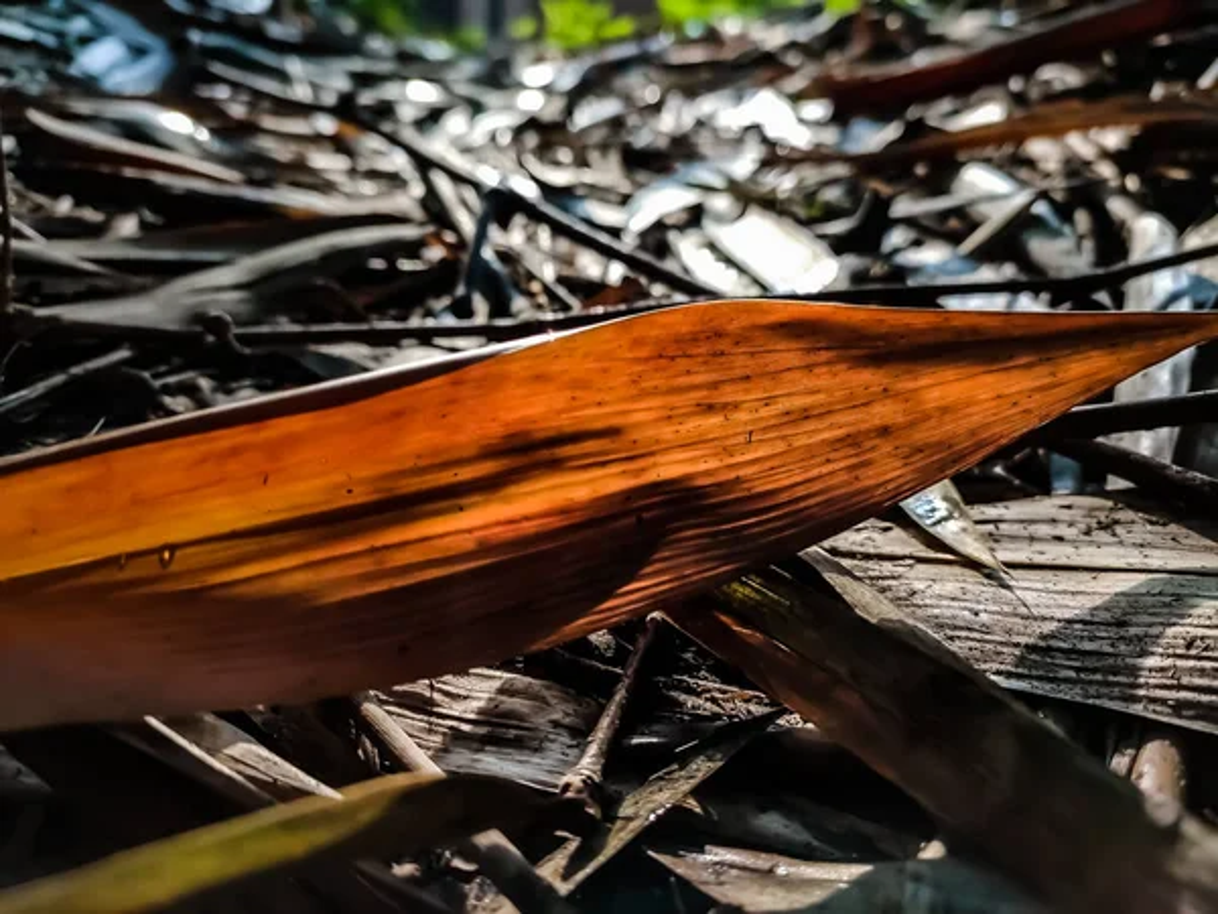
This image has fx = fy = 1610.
direct distance the stick at (607, 728)–the twig at (543, 212): 22.5 centimetres
required jaw opening for the twig at (543, 212): 0.5 centimetres
the stick at (607, 728) width: 0.3 centimetres
object width the dried bamboo leaf at (1070, 602): 3.7 centimetres
